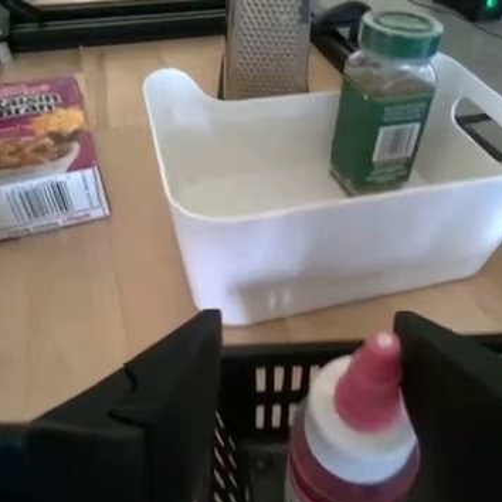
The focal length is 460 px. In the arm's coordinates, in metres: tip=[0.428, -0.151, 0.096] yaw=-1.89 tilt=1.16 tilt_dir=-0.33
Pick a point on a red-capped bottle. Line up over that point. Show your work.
Red-capped bottle: at (353, 434)
Going straight down, the gripper lands at: (287, 490)
Gap right in the image ≈ 0.010 m
Gap up in the image ≈ -0.019 m (measured parallel to the ground, though from here the point appears above the landing spot)
Image right, in the arm's axes = (cos(yaw), sin(yaw)) = (cos(-1.89), sin(-1.89)) = (-0.314, -0.949)
Image up, in the arm's axes = (-sin(yaw), cos(yaw)) = (0.949, -0.314)
Move = gap right · image right + gap up · image up = 0.010 · (-0.314, -0.949) + (-0.019) · (0.949, -0.314) = (-0.021, -0.004) m
Goal = tip + move = (0.428, -0.151) + (-0.021, -0.004) = (0.407, -0.155) m
Length of the move = √((-0.021)² + (-0.004)²) = 0.021 m
Lined up already (within 0.02 m)? 0.021 ≥ 0.02, so no
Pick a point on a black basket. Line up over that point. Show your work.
Black basket: at (241, 390)
Going straight down, the gripper lands at: (287, 490)
Gap right in the image ≈ -0.019 m
Gap up in the image ≈ 0.024 m
Image right, in the arm's axes = (cos(yaw), sin(yaw)) = (cos(-1.89), sin(-1.89)) = (-0.314, -0.949)
Image up, in the arm's axes = (-sin(yaw), cos(yaw)) = (0.949, -0.314)
Move = gap right · image right + gap up · image up = -0.019 · (-0.314, -0.949) + 0.024 · (0.949, -0.314) = (0.029, 0.010) m
Goal = tip + move = (0.428, -0.151) + (0.029, 0.010) = (0.457, -0.141) m
Length of the move = √(0.029² + 0.010²) = 0.031 m
Lined up already (within 0.02 m)? 0.031 ≥ 0.02, so no
